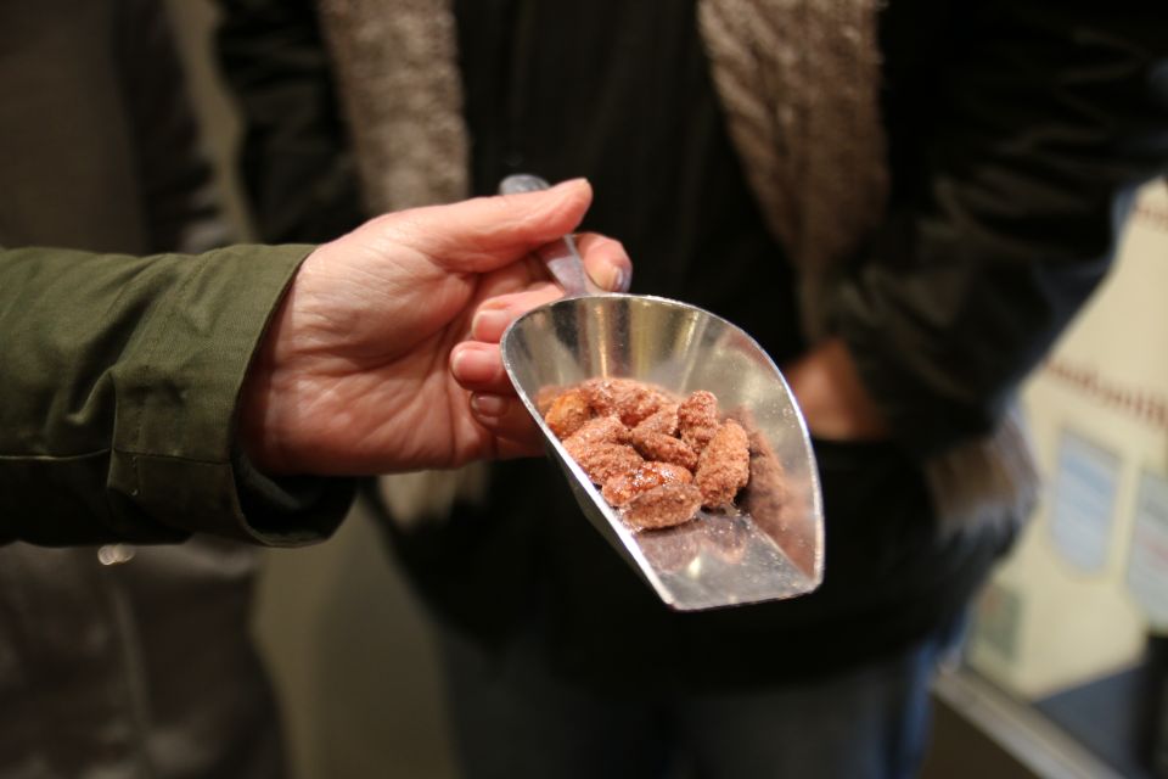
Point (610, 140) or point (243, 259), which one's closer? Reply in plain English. Point (243, 259) is in front.
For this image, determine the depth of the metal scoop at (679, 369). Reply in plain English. The depth is 47.4 cm.
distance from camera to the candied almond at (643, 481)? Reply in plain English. Its depth is about 45.9 cm.
